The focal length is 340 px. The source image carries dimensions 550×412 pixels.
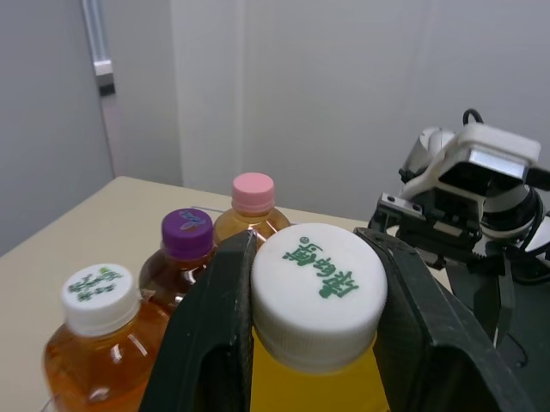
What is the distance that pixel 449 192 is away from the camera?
238mm

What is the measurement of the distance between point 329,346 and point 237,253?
2.9 centimetres

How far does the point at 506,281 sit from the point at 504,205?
13.9 centimetres

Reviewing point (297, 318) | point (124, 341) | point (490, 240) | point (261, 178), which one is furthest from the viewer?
point (490, 240)

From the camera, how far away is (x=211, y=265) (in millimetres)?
75

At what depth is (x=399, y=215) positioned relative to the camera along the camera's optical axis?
239mm

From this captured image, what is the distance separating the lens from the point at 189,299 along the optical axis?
0.065m

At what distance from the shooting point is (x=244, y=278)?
7.2 cm

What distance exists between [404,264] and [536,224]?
1.087ft

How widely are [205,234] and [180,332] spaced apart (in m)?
0.152

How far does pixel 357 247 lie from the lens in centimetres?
8.2

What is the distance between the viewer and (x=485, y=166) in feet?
0.580

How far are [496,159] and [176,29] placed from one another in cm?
85.1

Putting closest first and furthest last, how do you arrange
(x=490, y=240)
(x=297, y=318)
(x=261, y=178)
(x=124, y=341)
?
(x=297, y=318)
(x=124, y=341)
(x=261, y=178)
(x=490, y=240)

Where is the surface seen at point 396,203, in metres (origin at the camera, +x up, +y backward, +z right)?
(0.002, -0.242, 0.085)

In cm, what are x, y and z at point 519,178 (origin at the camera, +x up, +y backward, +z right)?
(1.5, -17.5, 12.6)

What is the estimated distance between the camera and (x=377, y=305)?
7.1cm

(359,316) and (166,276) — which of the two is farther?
(166,276)

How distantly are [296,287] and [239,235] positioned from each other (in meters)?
0.024

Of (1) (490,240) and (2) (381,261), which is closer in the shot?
(2) (381,261)

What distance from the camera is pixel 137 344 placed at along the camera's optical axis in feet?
0.546

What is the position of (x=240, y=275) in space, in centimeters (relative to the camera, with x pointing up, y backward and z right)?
(-1.4, -7.1, -0.8)
